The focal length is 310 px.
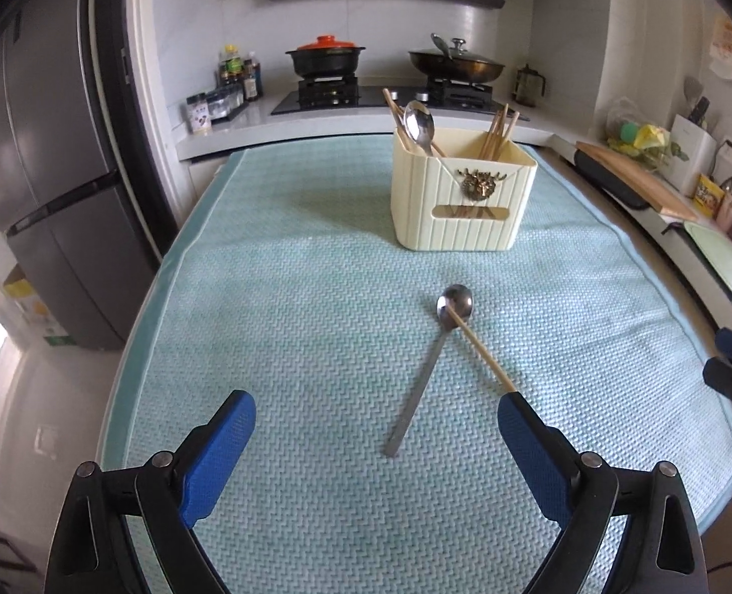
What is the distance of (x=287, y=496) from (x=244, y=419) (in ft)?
0.45

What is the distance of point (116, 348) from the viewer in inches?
43.40

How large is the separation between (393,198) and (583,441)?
1.205ft

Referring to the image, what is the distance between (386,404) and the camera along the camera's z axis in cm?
24.3

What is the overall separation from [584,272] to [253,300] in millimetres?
430

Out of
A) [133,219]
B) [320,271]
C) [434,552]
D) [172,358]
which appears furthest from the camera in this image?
[133,219]

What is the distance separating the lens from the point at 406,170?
0.32m

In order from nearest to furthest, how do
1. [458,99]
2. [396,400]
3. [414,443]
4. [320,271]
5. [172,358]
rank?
[414,443]
[396,400]
[172,358]
[320,271]
[458,99]

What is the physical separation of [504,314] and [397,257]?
143 millimetres

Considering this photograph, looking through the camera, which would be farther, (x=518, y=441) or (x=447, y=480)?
(x=447, y=480)

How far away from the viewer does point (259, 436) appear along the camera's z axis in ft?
0.73

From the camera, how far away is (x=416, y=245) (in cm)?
37.0

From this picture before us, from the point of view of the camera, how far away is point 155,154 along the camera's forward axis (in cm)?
57.2

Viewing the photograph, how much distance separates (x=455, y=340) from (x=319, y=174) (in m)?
0.41

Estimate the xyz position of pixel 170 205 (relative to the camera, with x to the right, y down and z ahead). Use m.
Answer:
(-0.517, -0.246, 0.679)

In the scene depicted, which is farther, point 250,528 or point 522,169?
point 522,169

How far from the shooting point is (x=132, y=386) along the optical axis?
0.803ft

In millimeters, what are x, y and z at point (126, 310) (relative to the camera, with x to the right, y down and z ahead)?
(-917, 40, 929)

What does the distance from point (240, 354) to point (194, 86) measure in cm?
89.2

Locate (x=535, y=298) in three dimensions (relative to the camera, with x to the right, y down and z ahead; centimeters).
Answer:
(19.2, 0.0, 31.6)

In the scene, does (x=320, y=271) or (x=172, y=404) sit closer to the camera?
(x=172, y=404)

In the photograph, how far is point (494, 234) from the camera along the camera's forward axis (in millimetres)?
358

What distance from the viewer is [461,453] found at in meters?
0.21
